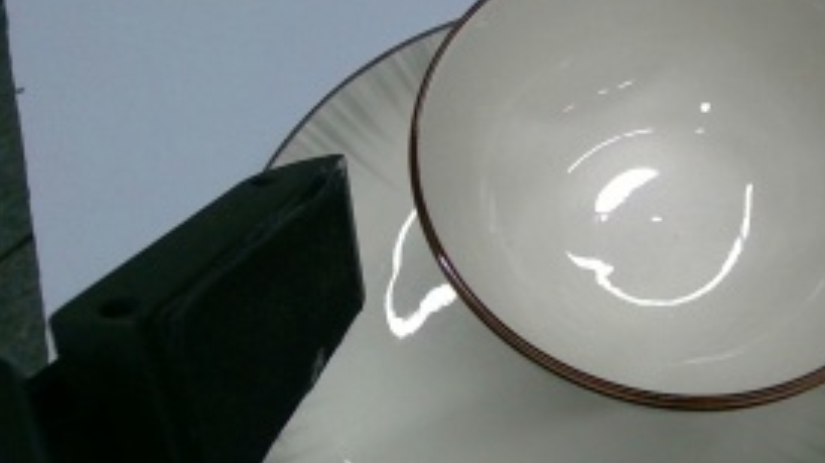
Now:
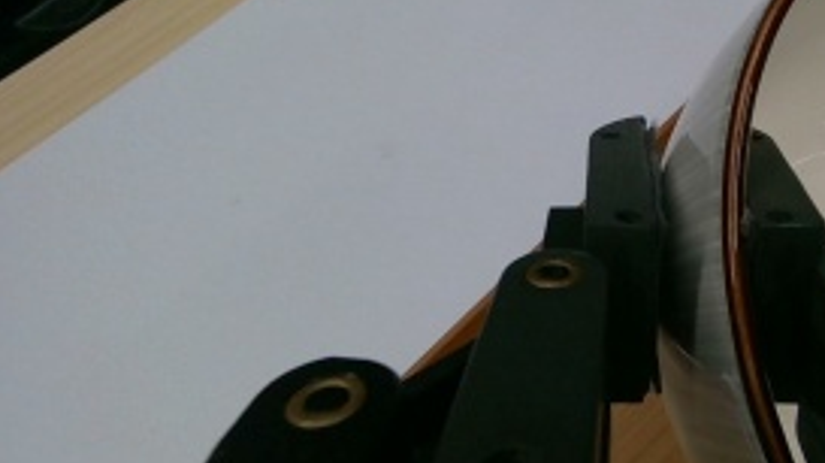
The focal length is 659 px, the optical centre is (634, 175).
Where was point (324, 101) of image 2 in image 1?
out of view
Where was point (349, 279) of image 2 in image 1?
out of view
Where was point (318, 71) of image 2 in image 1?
out of view
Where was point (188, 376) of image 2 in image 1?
out of view
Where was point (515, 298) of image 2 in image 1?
on the gripper
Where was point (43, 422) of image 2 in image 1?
out of view
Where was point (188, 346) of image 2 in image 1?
out of view
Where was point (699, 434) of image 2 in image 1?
on the gripper
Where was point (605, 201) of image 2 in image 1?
on the gripper
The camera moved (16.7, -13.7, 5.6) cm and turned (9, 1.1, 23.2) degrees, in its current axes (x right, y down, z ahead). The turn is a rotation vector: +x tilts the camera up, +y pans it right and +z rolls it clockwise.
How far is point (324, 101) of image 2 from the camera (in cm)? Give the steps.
Same point in image 1: out of view, so can't triangulate
Depth ≈ 28.4 cm
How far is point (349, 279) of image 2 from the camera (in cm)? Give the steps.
Same point in image 1: out of view, so can't triangulate
Depth ≈ 23.5 cm
